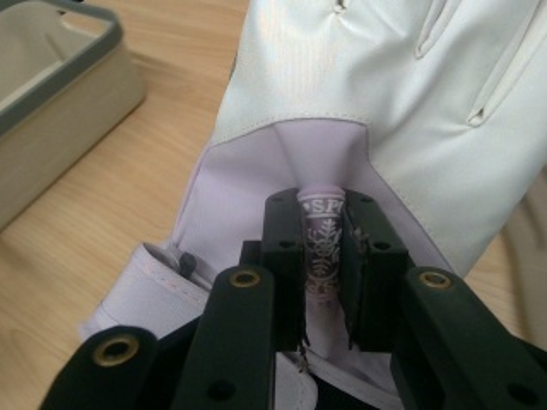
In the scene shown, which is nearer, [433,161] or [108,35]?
[433,161]

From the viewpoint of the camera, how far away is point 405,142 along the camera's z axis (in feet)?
0.325

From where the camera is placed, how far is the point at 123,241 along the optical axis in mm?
322

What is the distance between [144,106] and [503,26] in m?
0.387

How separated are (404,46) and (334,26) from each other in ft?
0.061

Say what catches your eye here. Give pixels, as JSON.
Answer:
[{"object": "grey-rimmed empty bin", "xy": [7, 94]}]

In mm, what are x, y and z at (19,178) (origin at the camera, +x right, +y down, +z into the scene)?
(-229, -24, 338)

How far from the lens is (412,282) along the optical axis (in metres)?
0.069

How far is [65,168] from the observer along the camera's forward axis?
1.228ft

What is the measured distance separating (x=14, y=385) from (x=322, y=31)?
0.315m

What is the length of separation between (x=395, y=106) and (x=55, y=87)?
0.330 m

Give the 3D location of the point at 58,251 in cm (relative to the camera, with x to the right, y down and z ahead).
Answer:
(-18.7, 4.1, 32.6)

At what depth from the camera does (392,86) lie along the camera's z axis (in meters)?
0.094

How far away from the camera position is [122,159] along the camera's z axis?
0.377 m

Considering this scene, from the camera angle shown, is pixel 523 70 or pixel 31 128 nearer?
pixel 523 70

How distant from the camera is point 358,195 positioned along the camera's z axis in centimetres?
9.4

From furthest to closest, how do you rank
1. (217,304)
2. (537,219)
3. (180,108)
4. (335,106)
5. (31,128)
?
(180,108), (31,128), (537,219), (335,106), (217,304)

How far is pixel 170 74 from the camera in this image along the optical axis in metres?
0.446
